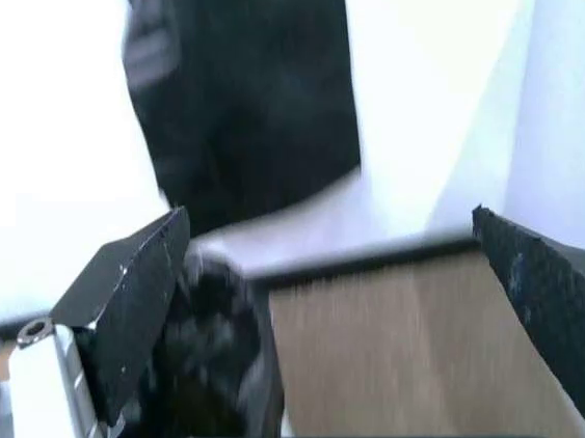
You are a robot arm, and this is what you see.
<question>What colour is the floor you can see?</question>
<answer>brown</answer>
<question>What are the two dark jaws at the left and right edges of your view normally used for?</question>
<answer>gripping and picking things up</answer>
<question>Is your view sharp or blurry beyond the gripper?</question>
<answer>blurry</answer>
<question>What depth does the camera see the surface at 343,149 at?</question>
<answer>approximately 45.9 centimetres</answer>
